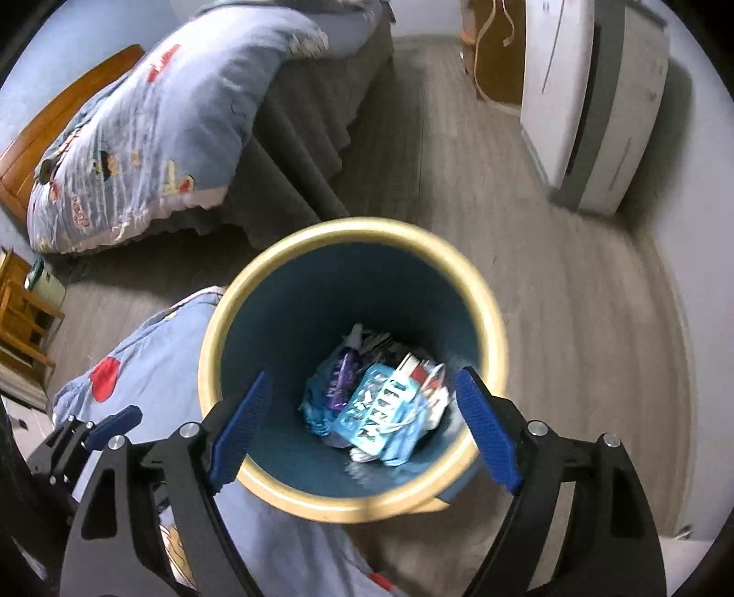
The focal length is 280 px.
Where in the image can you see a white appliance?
[592,92]

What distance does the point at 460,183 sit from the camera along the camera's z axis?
25.30 inches

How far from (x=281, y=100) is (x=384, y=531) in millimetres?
667

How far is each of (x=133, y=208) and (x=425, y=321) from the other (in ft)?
1.842

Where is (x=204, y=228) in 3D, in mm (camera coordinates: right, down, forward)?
(-301, -138, 462)

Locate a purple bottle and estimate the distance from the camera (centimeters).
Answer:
(342,374), 36.0 centimeters

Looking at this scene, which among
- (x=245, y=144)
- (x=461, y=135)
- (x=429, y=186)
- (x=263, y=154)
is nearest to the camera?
(x=245, y=144)

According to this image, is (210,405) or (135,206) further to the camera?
(135,206)

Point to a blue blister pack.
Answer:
(374, 407)

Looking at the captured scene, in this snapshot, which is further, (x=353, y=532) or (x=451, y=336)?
(x=353, y=532)

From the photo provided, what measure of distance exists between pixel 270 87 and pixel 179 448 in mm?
408

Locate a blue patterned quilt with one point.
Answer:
(138, 138)

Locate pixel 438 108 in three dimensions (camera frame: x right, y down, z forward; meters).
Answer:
(0.290, -0.740, 0.875)

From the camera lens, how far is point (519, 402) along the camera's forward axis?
0.389 m

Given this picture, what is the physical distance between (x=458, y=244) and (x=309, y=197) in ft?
1.036

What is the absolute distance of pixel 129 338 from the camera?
28.7 centimetres

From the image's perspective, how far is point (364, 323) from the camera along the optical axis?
1.326 feet

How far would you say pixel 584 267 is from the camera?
1.547 ft

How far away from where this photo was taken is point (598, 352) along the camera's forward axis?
0.387 metres

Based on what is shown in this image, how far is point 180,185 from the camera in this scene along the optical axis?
8.87 inches

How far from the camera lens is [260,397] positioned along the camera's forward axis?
0.100m
